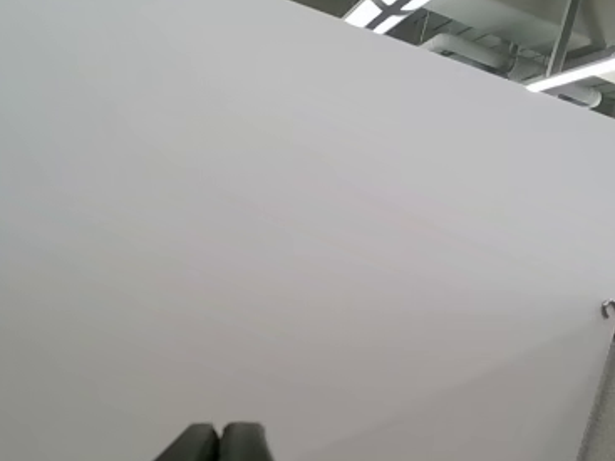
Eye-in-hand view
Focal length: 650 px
Prompt: Compute the depth of the spot at x=424, y=250 in camera coordinates. Answer in m. Round it. Digits only.
Response: 0.52

Prompt: Straight-line distance, the spot at x=106, y=86 to the spot at x=238, y=178 in m? Round it. Digits only.
Response: 0.11

Prompt: Estimate the distance from the camera to the spot at x=248, y=265. Answer in m. Round it. Digits only.
Response: 0.49

Prompt: What's the depth to the spot at x=238, y=178 in m? Round it. Digits only.
Response: 0.48

Prompt: Tell me the distance from the camera to the spot at x=540, y=250. Answer in m. Round it. Digits only.
Response: 0.54

Prompt: depth of the spot at x=160, y=294
Answer in m. Round it. Digits only.
Response: 0.47

Prompt: How far off is the spot at x=106, y=86 from whoever took this picture in m? Round it. Digits only.
Response: 0.46

